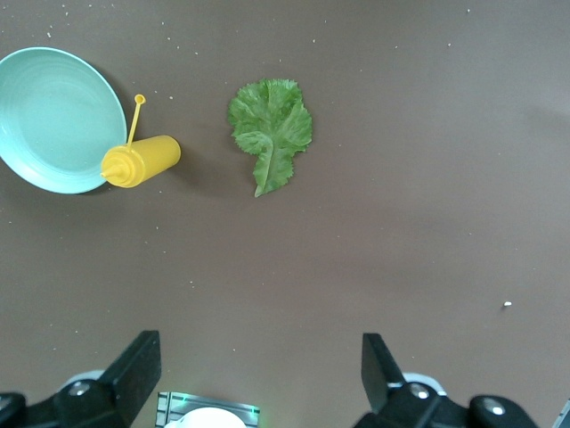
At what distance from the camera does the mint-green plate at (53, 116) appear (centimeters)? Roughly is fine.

It's about 49 cm away.

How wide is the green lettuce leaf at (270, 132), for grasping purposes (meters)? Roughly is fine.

Maybe 0.11 m.

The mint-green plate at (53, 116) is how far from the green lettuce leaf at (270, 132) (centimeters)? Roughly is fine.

They're about 31 cm apart.

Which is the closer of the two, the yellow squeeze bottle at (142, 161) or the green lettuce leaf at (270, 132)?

The yellow squeeze bottle is the nearer one.

